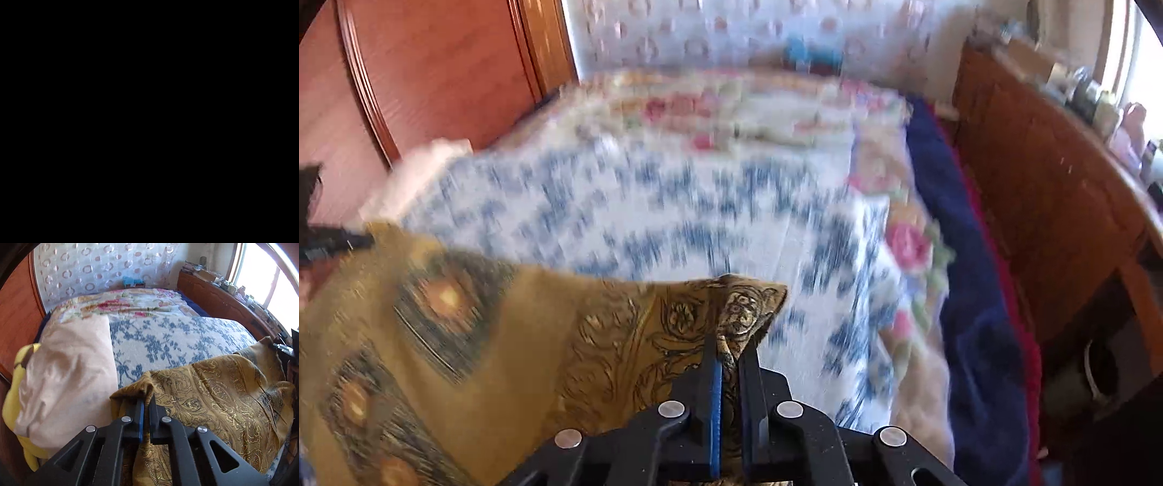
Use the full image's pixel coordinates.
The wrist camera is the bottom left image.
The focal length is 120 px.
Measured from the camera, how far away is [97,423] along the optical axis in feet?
0.344

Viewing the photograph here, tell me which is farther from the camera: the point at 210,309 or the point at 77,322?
the point at 210,309

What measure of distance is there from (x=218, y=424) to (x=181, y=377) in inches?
3.23

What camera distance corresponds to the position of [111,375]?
0.142 m

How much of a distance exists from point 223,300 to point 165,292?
0.785 meters

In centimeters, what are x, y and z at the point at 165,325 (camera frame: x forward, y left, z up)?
(23.5, -4.1, 9.3)

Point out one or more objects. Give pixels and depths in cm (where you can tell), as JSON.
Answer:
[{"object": "gold-brown paisley cloth", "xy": [221, 392], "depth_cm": 14.0}, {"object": "pale pink pillow", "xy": [69, 370], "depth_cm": 12.2}, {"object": "dotted curtain", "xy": [105, 267]}, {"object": "yellow plush toy", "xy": [11, 402]}]

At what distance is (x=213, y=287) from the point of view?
107.8cm

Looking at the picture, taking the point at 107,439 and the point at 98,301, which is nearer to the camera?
the point at 107,439

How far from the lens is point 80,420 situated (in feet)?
0.329

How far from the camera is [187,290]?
152.9cm

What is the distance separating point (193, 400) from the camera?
134 mm

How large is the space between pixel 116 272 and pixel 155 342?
69.37 inches

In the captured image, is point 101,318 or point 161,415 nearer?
point 161,415

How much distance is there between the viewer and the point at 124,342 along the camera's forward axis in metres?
0.197

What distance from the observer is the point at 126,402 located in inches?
4.52

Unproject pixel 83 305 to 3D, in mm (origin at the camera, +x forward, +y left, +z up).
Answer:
(761, 529, 531)

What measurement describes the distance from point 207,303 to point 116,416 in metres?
1.789
